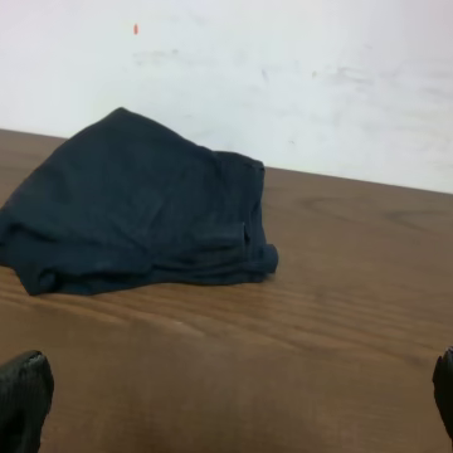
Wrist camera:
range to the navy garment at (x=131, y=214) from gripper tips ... 33 centimeters
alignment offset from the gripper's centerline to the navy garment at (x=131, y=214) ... left: 11 centimeters, down: 9 centimeters
